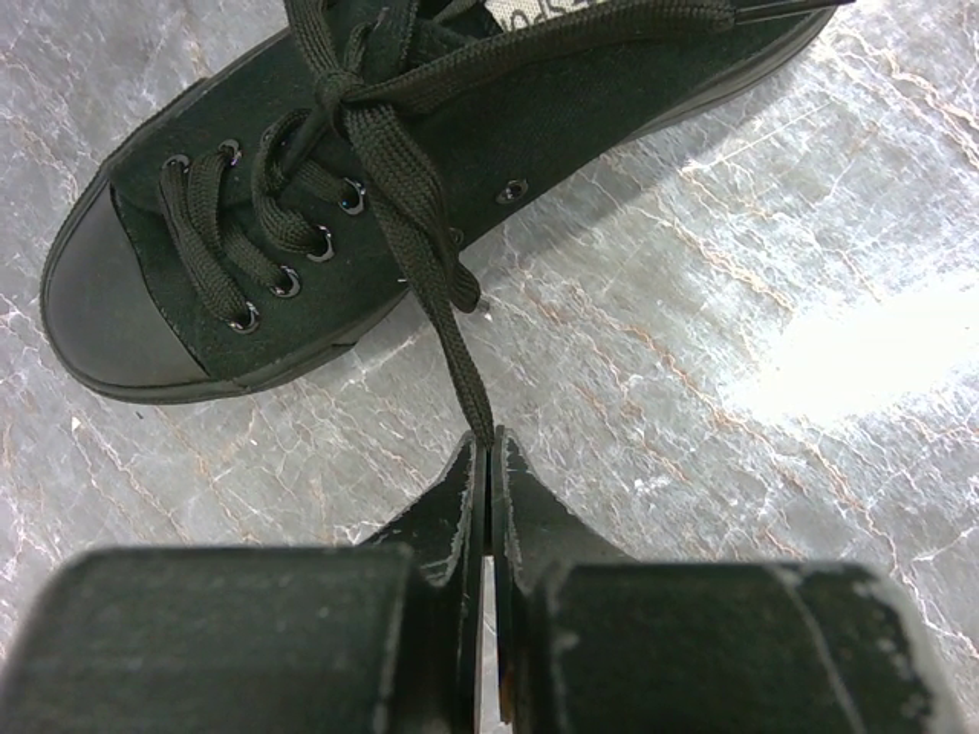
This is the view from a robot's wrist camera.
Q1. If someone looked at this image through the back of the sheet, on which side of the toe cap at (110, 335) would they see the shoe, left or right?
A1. left

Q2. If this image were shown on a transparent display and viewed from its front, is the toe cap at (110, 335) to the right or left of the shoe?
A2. left

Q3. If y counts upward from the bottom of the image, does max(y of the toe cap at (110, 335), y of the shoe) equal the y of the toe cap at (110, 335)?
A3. no

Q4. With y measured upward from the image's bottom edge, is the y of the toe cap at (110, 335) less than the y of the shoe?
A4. yes

